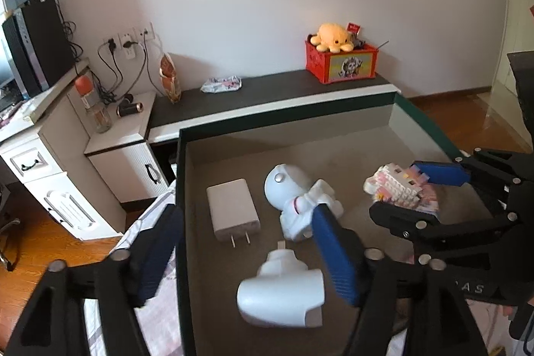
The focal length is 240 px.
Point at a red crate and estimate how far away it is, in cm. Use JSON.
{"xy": [342, 62], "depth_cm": 98.2}
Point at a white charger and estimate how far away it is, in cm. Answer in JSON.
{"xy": [233, 210], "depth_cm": 19.9}
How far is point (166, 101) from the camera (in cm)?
107.6
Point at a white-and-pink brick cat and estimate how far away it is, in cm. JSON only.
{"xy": [399, 189], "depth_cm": 13.5}
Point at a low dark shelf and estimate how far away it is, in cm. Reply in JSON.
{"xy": [273, 93], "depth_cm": 102.0}
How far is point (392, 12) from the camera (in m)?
1.04
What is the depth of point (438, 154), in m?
0.20
